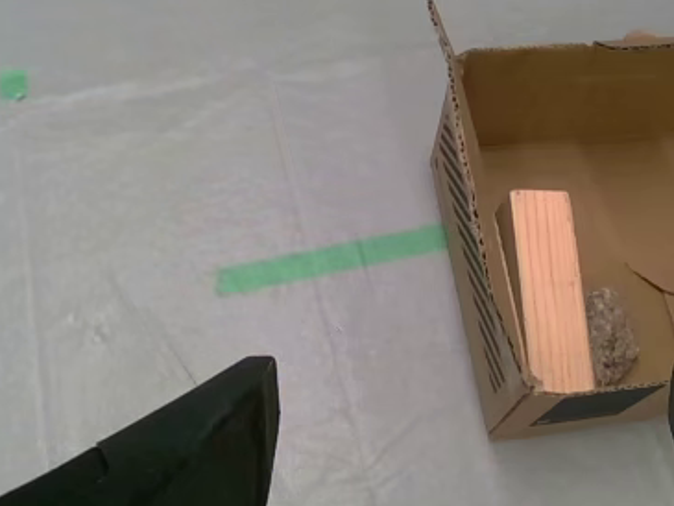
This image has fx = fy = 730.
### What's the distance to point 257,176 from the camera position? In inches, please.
Approximately 16.4 in.

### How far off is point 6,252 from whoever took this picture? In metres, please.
0.396 m or so.

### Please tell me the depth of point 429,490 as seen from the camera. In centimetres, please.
Estimated at 34.1 cm.

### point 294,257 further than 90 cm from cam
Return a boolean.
False

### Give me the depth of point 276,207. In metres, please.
It's about 0.408 m away.

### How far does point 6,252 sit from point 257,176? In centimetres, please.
~13.7 cm

